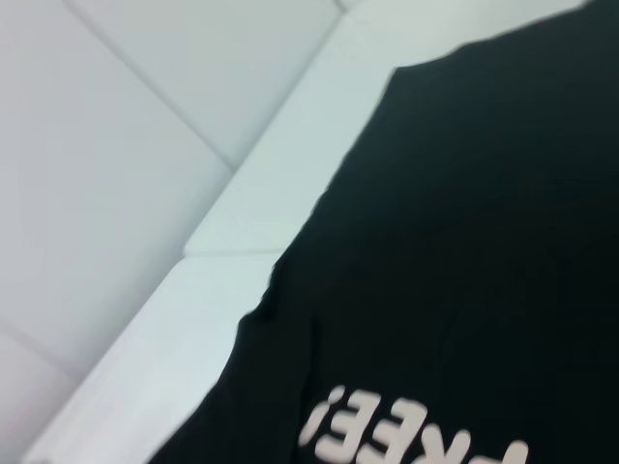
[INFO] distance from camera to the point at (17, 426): 78.2 cm.
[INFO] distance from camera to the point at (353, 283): 53.0 cm.
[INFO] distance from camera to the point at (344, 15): 110.4 cm.
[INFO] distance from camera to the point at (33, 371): 79.2 cm.
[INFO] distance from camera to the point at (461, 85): 64.2 cm.
